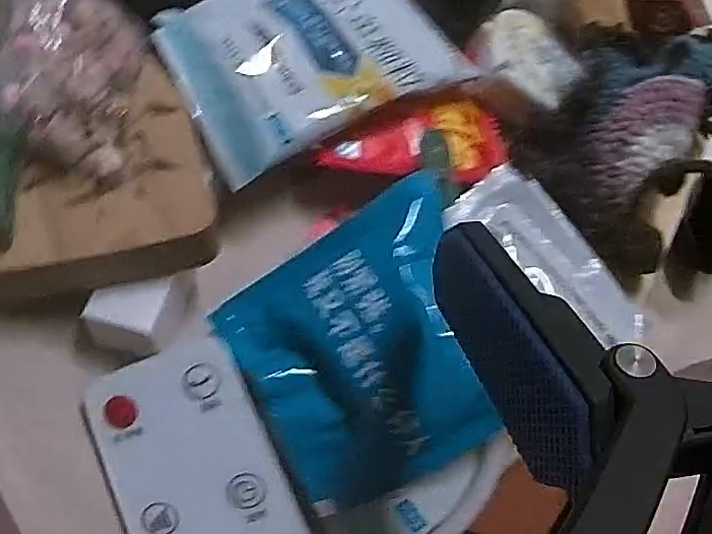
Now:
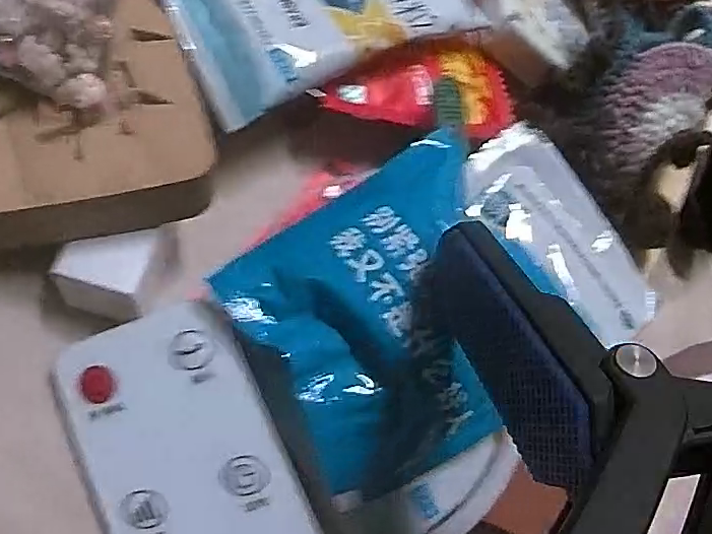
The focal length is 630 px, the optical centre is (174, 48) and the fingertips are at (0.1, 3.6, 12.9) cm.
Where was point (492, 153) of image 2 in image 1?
[477, 194]
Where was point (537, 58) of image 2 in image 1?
[526, 103]
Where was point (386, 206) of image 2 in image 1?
[357, 249]
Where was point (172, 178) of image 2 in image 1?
[177, 233]
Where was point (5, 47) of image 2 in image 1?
[36, 125]
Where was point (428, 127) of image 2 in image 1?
[410, 174]
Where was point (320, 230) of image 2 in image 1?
[300, 273]
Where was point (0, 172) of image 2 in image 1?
[31, 232]
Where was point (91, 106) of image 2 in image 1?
[112, 173]
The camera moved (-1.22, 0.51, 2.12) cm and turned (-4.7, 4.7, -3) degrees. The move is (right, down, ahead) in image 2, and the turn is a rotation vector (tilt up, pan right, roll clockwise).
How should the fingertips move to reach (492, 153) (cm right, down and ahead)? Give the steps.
Match in image 1: (477, 194)
Lens distortion: large, but it has little effect on this depth
Without the rotation = (477, 194) rotated by (4.7, -4.7, 3) degrees = (405, 150)
Parallax in x = 405 - 492 = -87 px
Pixels from centre = 405 - 174 = 231 px
Depth = (focal length · move right - pixels from centre · move ahead) / parallax = (630 · (-1.22) - 231 · 2.12) / (-87) = (-768.6 - 489.72) / (-87) = -1258.32 / (-87) = 14.5 cm
Right of the camera ≈ 8.2 cm
Down from the camera ≈ 2.7 cm
From the fingertips = (right, down, depth) - fingertips = (8.2, 2.7, 14.5) - (0.1, 3.6, 12.9) = (8.1, -0.9, 1.6) cm
Between the fingers? no
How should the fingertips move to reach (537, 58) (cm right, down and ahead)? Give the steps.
Match in image 1: (526, 103)
Lens distortion: large, but it has little effect on this depth
Without the rotation = (526, 103) rotated by (4.7, -4.7, 3) degrees = (458, 66)
Parallax in x = 458 - 537 = -79 px
Pixels from centre = 458 - 174 = 284 px
Depth = (focal length · move right - pixels from centre · move ahead) / parallax = (630 · (-1.22) - 284 · 2.12) / (-79) = (-768.6 - 602.08) / (-79) = -1370.68 / (-79) = 17.4 cm
Right of the camera ≈ 11.5 cm
Down from the camera ≈ 0.3 cm
From the fingertips = (right, down, depth) - fingertips = (11.5, 0.3, 17.4) - (0.1, 3.6, 12.9) = (11.4, -3.3, 4.5) cm
Between the fingers? no
